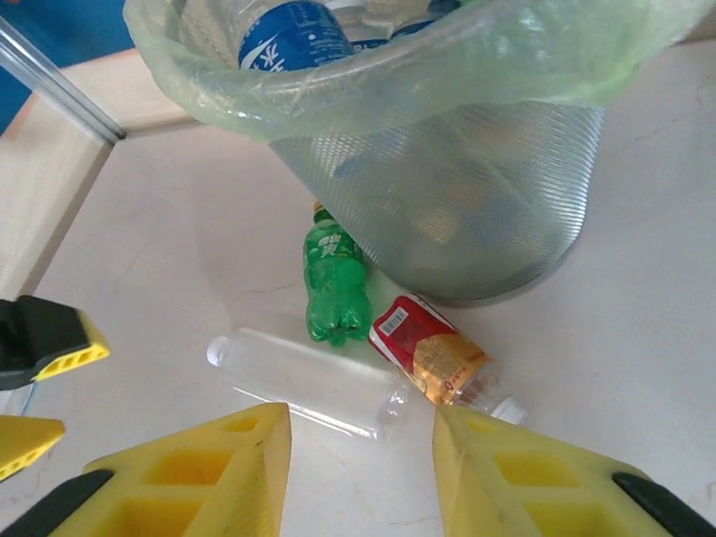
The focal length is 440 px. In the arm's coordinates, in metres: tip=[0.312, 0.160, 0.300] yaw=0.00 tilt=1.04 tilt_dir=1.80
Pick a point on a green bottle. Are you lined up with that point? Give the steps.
Green bottle: pixel (333, 269)
Where the gripper would land if lowered straight down: (497, 497)
Error right in the image ≈ -0.114 m
Error up in the image ≈ 0.187 m
Image right, in the arm's axes = (cos(yaw), sin(yaw)) = (cos(0.00), sin(0.00)) = (1.000, 0.000)
Image up, in the arm's axes = (-sin(yaw), cos(yaw)) = (0.000, 1.000)
Move = error right × image right + error up × image up = -0.114 × (1.000, 0.000) + 0.187 × (0.000, 1.000) = (-0.114, 0.187) m
Goal = tip + move = (0.312, 0.160) + (-0.114, 0.187) = (0.198, 0.347) m
Length of the move = √((-0.114)² + 0.187²) = 0.219 m
Lined up (within 0.02 m)? 0.219 ≥ 0.02, so no
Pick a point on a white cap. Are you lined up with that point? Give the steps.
White cap: pixel (508, 411)
Where the gripper would land if lowered straight down: (497, 497)
Error right in the image ≈ 0.019 m
Error up in the image ≈ 0.052 m
Image right, in the arm's axes = (cos(yaw), sin(yaw)) = (cos(0.00), sin(0.00)) = (1.000, 0.000)
Image up, in the arm's axes = (-sin(yaw), cos(yaw)) = (0.000, 1.000)
Move = error right × image right + error up × image up = 0.019 × (1.000, 0.000) + 0.052 × (0.000, 1.000) = (0.019, 0.052) m
Goal = tip + move = (0.312, 0.160) + (0.019, 0.052) = (0.331, 0.212) m
Length of the move = √(0.019² + 0.052²) = 0.055 m
Lined up (within 0.02 m)? 0.055 ≥ 0.02, so no
